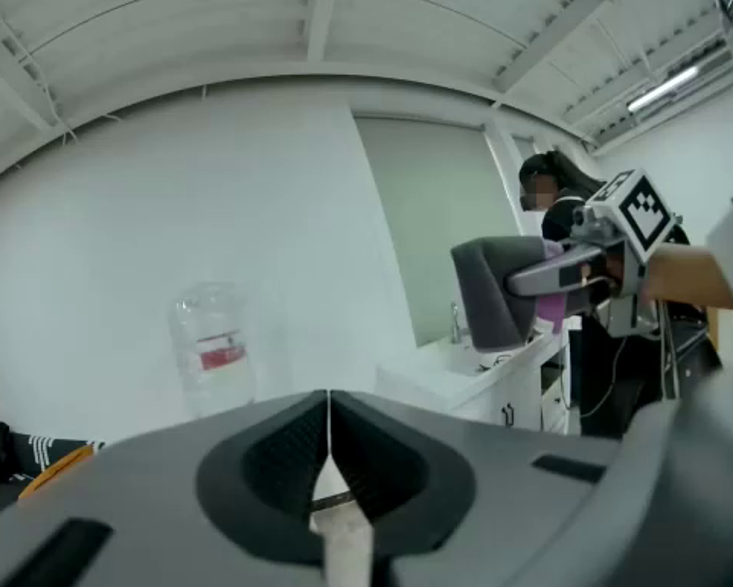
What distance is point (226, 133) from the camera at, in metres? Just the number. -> 1.022
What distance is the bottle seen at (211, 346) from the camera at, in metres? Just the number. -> 0.610
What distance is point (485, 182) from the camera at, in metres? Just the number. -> 1.879
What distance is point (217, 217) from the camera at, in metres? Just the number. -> 0.994
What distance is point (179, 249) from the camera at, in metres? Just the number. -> 0.921
